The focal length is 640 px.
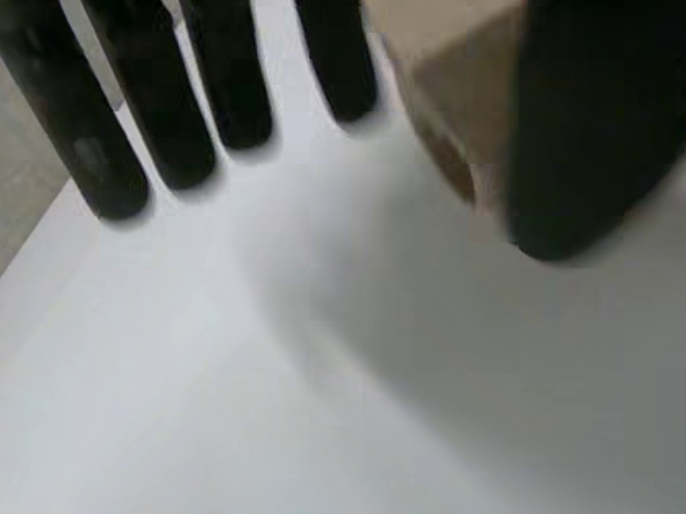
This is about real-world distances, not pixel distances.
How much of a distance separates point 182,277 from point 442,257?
0.162 metres

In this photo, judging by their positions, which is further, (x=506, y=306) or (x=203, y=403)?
(x=203, y=403)

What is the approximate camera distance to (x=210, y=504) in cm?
23.5

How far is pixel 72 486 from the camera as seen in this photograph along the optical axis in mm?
304

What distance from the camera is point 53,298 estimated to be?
439mm

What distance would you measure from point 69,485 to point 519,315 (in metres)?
0.239

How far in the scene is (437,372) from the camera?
19.4 centimetres

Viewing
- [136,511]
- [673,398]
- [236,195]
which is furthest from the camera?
[236,195]

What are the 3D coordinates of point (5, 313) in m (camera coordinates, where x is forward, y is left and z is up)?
(0.498, 0.269, -0.045)

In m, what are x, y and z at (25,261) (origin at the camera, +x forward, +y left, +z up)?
(0.522, 0.265, -0.003)

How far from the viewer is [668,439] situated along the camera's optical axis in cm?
14.5

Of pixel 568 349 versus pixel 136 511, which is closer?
pixel 568 349

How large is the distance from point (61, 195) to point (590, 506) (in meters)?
0.506

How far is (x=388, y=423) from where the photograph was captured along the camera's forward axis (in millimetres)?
197

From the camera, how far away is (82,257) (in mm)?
436

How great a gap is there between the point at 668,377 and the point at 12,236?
0.544 m

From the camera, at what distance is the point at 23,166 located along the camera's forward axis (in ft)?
1.743

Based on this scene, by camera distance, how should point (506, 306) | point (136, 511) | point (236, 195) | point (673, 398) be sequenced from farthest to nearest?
point (236, 195) → point (136, 511) → point (506, 306) → point (673, 398)

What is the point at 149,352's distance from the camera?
1.035ft

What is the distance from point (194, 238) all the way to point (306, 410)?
5.81 inches

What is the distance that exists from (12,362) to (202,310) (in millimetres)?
217

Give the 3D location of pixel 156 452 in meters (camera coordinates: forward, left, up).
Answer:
(0.272, 0.080, -0.084)
